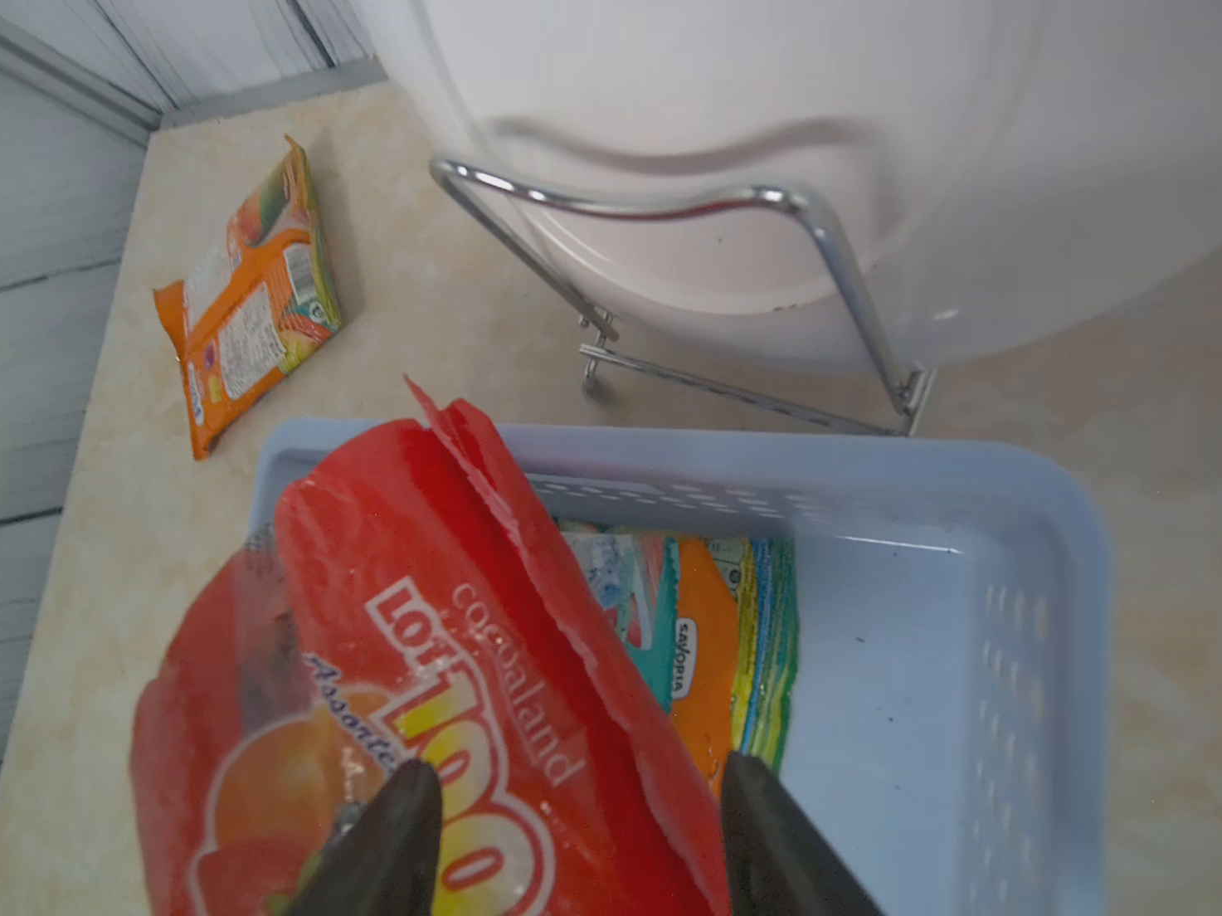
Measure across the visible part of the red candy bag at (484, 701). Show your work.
True size ~ 6.0 cm
Opposite edges: (376, 764), (610, 628)
Size in pixels = sqrt((610 - 376)**2 + (764 - 628)**2) = 271 px
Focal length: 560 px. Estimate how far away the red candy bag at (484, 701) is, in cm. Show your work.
Distance from the camera = focal length * true size / size in pixels = 560 * 6.0 / 271 = 12.4 cm
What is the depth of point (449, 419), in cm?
13.4
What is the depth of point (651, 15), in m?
0.08
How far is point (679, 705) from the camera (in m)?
0.17
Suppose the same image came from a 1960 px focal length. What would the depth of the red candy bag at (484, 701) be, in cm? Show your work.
Distance from the camera = focal length * true size / size in pixels = 1960 * 6.0 / 271 = 43.4 cm
